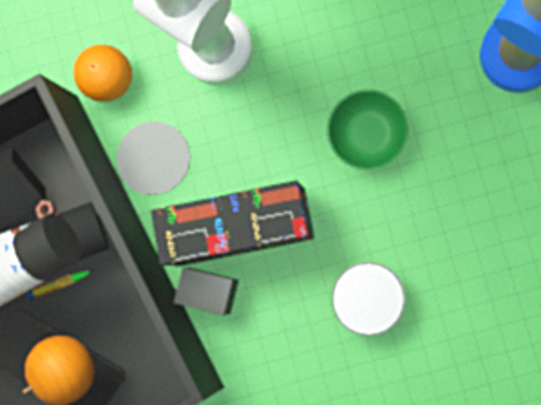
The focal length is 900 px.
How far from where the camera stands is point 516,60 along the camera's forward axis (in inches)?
38.70

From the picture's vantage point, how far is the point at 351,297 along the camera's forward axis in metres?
1.027

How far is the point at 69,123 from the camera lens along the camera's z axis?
1.023 meters

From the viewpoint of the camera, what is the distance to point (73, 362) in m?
0.997

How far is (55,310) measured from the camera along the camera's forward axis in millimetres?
1108

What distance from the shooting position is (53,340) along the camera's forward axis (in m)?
1.012

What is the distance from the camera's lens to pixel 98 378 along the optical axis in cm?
107.1

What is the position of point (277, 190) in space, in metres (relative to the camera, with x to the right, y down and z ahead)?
(0.008, -0.013, 0.990)

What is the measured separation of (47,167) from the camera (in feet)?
3.692

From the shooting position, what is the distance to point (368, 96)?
106.1cm

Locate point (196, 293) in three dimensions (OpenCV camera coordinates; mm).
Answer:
(-84, 104, 1043)

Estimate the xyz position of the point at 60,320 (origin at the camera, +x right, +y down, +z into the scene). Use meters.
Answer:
(-0.251, 0.142, 1.106)
